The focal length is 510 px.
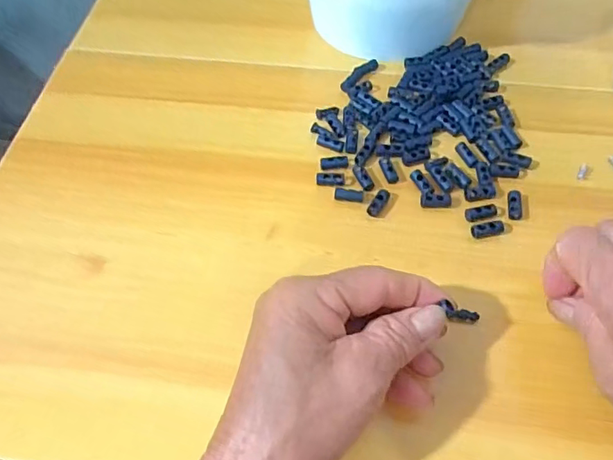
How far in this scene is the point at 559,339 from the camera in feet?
0.882

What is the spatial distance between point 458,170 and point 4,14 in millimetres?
751

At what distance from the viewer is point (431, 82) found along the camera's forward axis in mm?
364

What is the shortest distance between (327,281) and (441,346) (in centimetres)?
9.2

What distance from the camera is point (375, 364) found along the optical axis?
204 millimetres

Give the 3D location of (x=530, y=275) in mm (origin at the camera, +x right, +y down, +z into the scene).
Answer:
(129, 26, 291)

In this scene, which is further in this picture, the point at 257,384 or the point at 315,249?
the point at 315,249

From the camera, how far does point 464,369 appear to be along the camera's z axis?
26.5 centimetres

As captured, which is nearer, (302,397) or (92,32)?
(302,397)

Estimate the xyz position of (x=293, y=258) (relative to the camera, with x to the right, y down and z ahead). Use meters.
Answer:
(-0.007, 0.016, 0.293)

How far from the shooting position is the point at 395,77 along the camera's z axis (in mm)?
370

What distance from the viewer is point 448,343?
0.272 m

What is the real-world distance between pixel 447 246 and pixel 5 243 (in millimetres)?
264

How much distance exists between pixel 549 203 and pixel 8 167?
0.347m

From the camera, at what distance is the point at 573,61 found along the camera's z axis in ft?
1.237

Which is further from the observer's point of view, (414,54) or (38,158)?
(414,54)

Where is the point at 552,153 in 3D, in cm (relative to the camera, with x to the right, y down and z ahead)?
(16.2, -5.1, 33.4)

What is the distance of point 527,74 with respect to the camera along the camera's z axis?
0.371 meters

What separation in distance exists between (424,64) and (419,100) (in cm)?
3.8

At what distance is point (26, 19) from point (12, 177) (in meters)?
0.556

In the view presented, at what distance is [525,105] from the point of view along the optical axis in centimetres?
35.6

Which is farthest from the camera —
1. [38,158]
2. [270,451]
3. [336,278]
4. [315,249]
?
[38,158]

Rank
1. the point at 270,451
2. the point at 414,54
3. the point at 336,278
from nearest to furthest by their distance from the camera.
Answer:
the point at 270,451 → the point at 336,278 → the point at 414,54
